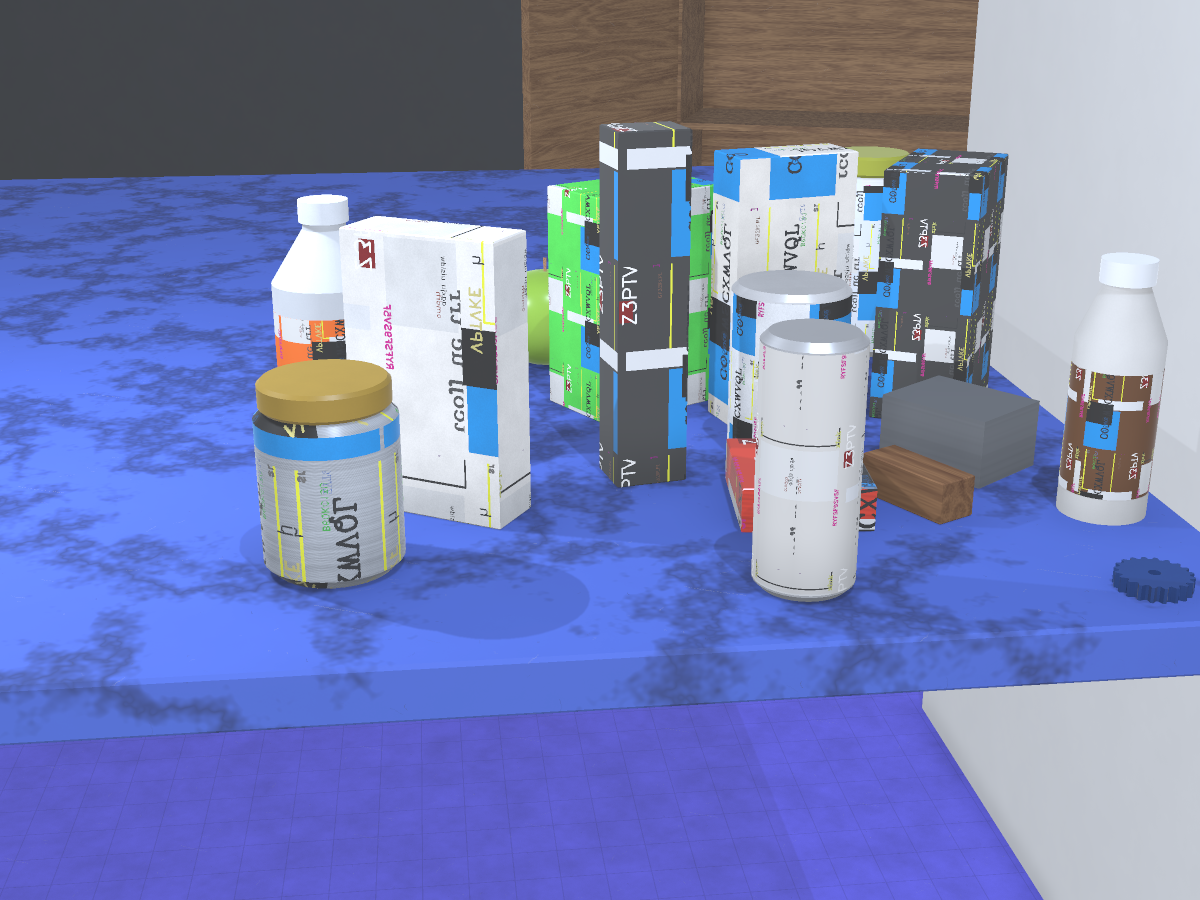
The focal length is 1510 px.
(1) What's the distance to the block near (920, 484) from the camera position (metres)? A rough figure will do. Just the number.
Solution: 0.85
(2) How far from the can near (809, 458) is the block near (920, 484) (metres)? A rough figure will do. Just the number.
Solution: 0.15
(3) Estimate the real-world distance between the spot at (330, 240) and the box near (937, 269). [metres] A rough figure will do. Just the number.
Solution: 0.39
